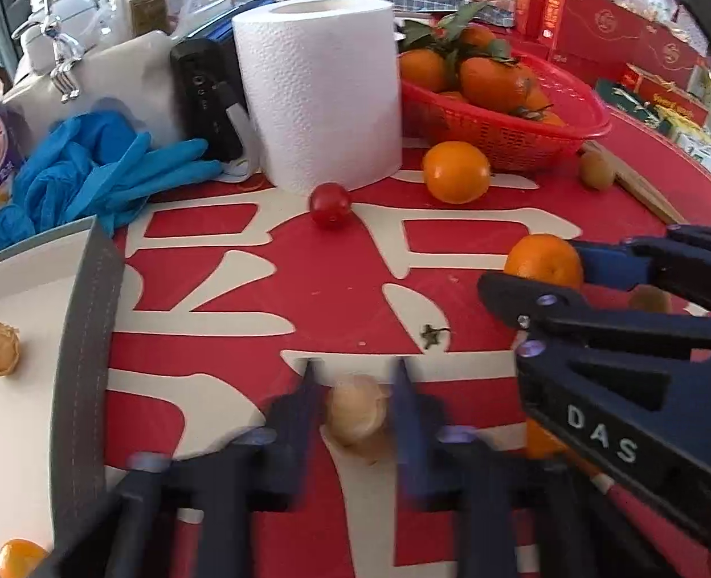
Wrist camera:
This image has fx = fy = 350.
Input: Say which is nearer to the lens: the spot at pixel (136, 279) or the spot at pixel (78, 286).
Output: the spot at pixel (78, 286)
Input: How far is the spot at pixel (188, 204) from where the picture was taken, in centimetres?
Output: 18.9cm
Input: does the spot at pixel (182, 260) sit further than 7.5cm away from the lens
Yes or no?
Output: yes
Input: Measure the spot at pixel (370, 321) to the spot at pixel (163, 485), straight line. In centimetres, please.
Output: 10.1cm
